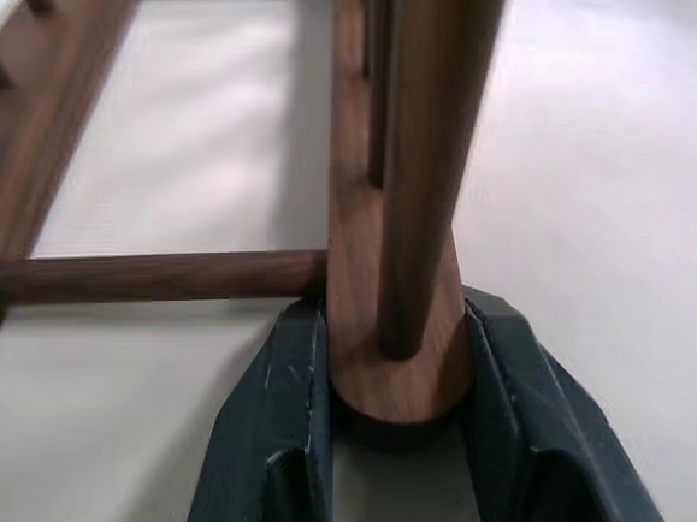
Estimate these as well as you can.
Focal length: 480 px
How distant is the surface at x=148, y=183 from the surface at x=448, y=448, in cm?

approx. 10.0 cm

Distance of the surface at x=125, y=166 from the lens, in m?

approx. 0.131 m

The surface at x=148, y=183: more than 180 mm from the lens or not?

no

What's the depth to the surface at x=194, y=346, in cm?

approx. 9.8 cm

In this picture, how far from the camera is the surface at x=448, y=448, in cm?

approx. 8.3 cm

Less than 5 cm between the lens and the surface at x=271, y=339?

no

